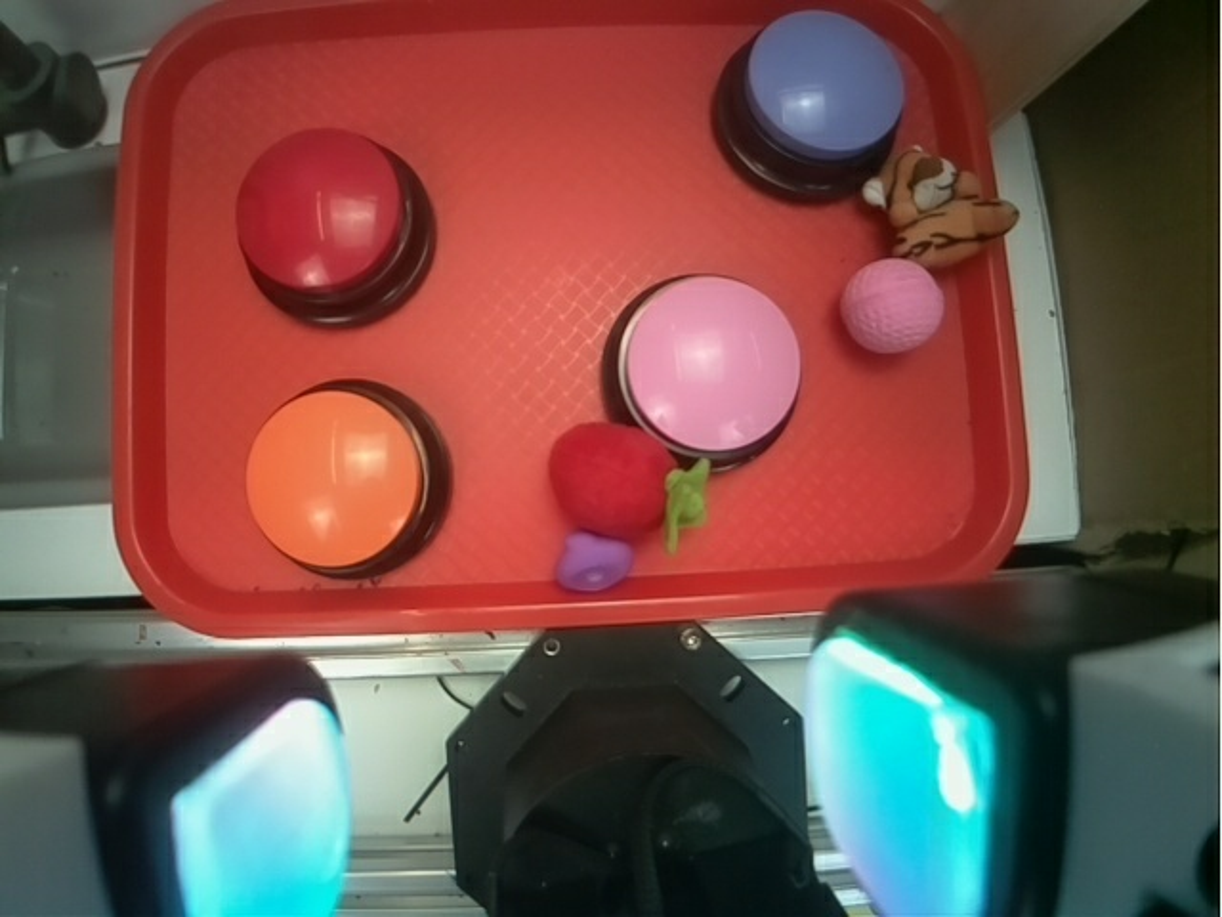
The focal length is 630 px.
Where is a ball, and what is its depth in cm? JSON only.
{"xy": [892, 308], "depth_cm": 26.3}
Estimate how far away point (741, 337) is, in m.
0.253
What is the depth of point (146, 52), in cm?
30.6
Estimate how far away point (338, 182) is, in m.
0.259
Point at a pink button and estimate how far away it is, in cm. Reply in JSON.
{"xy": [711, 365], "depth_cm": 25.2}
